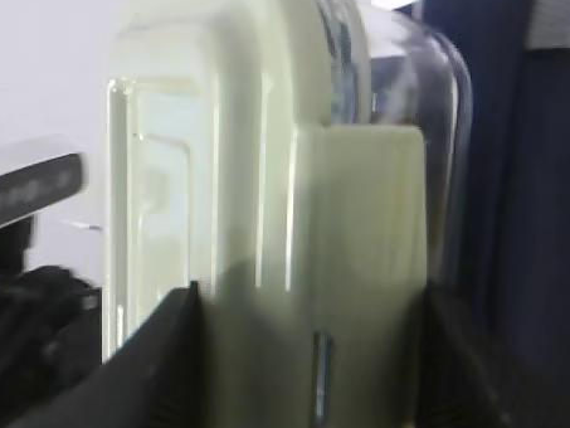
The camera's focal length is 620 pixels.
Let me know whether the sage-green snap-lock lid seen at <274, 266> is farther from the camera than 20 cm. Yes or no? No
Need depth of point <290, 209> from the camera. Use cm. 9.4
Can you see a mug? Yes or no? No
